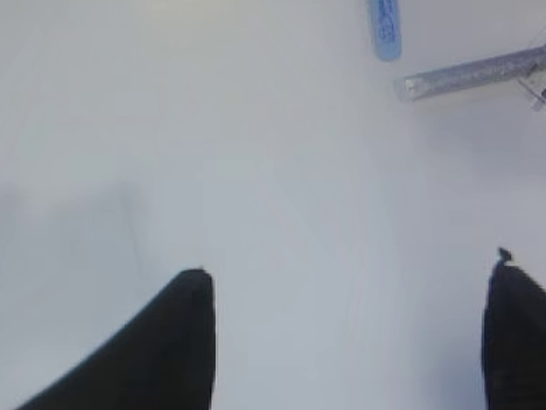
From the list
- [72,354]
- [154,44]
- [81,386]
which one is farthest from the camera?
[154,44]

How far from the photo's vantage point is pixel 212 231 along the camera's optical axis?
37.9 cm

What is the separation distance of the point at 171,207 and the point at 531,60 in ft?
0.74

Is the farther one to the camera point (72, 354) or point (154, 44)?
point (154, 44)

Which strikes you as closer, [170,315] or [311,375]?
[170,315]

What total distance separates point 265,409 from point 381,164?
0.14 m

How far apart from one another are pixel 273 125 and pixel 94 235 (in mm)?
112

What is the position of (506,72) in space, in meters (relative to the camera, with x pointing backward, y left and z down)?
(-0.394, -0.138, -0.079)

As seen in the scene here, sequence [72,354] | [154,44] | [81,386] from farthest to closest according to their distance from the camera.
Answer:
[154,44] → [72,354] → [81,386]

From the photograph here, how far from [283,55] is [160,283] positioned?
14.6cm

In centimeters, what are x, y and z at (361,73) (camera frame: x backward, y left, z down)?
(-39.9, -5.2, -7.8)

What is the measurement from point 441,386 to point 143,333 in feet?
0.99

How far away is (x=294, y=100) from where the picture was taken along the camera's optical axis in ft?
1.29

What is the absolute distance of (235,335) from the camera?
37.0 centimetres

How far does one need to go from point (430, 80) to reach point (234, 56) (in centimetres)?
11.5

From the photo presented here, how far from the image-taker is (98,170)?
1.259ft

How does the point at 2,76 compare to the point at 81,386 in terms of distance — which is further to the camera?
the point at 2,76

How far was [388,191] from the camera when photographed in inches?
15.20

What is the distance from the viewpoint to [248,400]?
0.36m

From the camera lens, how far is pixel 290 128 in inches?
15.41

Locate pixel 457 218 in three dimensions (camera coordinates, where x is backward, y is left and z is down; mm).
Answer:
(-384, -104, 8)

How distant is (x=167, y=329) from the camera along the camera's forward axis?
9.9 centimetres

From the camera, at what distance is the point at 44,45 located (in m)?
0.40
